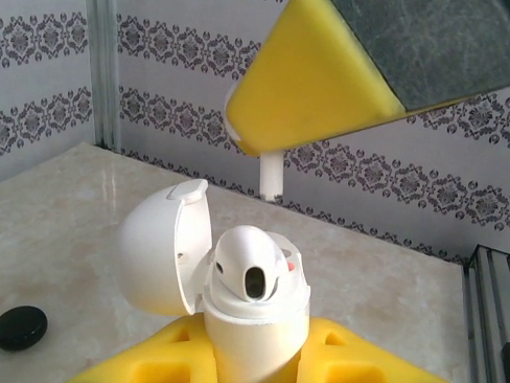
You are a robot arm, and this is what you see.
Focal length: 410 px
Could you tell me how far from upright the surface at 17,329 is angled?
87 deg
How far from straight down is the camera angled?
60 deg
